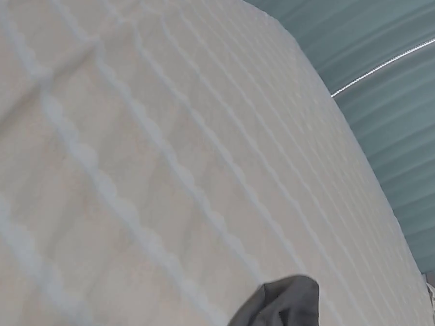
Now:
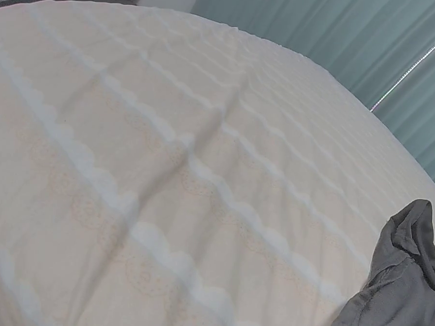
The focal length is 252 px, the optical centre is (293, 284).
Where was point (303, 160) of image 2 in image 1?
[113, 205]
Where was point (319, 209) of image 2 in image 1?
[97, 317]
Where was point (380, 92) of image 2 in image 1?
[353, 75]
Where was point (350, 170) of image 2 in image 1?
[224, 200]
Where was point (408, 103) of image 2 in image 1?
[379, 94]
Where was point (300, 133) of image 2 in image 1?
[143, 142]
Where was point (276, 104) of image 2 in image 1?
[130, 88]
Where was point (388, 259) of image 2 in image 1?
out of view
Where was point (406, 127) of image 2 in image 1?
[370, 120]
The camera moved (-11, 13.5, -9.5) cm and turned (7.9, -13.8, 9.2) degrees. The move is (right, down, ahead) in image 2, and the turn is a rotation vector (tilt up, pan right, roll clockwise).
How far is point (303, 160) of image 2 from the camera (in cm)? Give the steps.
Same point in image 1: (113, 205)
Lens distortion: too large to triangulate
Depth ≈ 28.6 cm
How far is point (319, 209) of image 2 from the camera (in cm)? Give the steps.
Same point in image 1: (97, 317)
Lens distortion: too large to triangulate
Depth ≈ 25.0 cm
